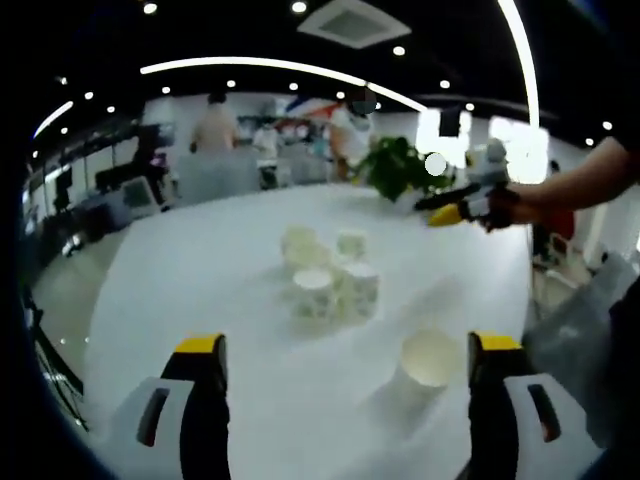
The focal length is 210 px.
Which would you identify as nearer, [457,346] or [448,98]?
[457,346]

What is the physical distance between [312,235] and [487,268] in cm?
46.9

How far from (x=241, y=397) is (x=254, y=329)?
115 millimetres

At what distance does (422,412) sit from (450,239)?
0.580 metres

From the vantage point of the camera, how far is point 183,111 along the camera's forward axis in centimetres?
290.4

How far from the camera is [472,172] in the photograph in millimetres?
296

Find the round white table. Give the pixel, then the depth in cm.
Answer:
(201, 260), 43.3 cm

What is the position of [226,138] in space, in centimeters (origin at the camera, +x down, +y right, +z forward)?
(-115.4, -124.7, 182.8)

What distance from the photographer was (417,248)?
0.571m

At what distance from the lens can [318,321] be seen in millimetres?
278

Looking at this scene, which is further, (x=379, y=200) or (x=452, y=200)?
(x=379, y=200)

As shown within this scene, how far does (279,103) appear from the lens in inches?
164.54

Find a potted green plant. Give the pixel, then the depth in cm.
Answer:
[394,165], 71.3 cm

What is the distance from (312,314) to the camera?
27.1cm

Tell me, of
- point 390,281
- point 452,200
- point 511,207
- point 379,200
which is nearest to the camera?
point 511,207

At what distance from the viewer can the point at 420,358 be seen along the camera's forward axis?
0.174m

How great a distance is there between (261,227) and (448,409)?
646 millimetres

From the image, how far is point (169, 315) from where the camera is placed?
264 mm

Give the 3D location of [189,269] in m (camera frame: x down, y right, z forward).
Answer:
(0.053, -0.350, 0.394)
